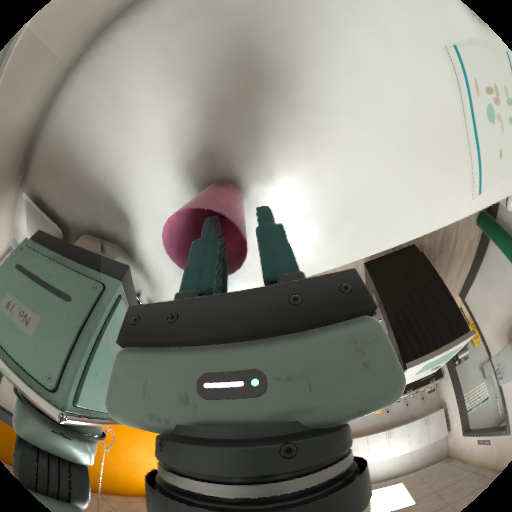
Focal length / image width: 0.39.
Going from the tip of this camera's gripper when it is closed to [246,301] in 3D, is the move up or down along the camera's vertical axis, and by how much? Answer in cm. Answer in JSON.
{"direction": "down", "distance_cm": 3.8}

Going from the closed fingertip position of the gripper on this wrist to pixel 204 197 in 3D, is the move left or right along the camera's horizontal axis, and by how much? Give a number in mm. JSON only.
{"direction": "left", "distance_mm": 26}

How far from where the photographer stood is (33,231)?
19.5 cm

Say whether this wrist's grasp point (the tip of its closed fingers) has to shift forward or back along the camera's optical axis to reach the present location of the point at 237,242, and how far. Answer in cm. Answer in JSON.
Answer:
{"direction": "forward", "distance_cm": 2.4}

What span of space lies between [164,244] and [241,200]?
7.9cm

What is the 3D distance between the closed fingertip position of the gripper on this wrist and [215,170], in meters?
0.073

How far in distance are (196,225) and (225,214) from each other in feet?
0.244

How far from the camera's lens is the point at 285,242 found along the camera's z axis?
0.102m

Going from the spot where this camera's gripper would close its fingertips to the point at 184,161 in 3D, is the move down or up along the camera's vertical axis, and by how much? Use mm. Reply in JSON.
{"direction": "up", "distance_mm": 72}

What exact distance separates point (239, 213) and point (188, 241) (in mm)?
58

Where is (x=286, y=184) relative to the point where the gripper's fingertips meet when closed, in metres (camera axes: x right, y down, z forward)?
(0.042, -0.048, 0.035)

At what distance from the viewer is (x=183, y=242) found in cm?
16.5

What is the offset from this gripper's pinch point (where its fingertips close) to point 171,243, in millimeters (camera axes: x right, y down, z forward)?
(-56, 13, -1)

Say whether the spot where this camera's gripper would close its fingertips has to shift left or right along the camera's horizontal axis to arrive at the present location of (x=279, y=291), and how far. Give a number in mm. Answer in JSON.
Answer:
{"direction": "right", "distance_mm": 20}

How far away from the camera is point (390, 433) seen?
6.339 feet

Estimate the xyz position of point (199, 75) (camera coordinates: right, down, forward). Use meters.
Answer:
(-0.050, -0.159, 0.117)

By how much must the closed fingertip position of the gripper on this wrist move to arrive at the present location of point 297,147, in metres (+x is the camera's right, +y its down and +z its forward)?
(0.050, -0.078, 0.009)

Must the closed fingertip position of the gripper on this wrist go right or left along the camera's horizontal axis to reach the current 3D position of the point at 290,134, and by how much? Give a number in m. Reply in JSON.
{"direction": "right", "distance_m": 0.043}

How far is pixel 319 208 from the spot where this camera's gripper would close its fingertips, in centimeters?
9.8

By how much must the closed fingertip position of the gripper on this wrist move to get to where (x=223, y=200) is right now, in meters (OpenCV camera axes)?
(-0.012, -0.018, -0.011)
